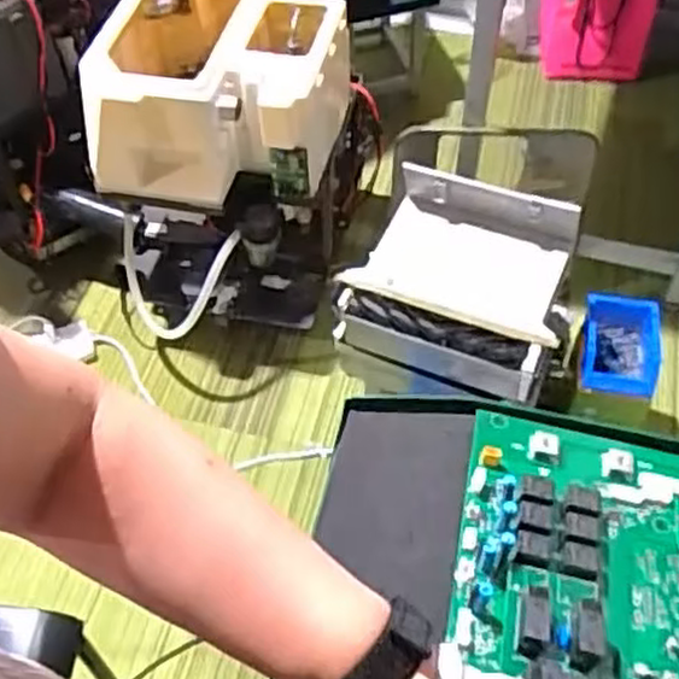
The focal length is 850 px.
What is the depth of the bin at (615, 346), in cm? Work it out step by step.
Endpoints: (621, 295), (621, 397)
Real size ≈ 16.0 cm
Apparent size = 397 - 295 = 102 px
Distance from the camera = focal length · real size / apparent size = 850 · 16.0 / 102 = 133.3 cm
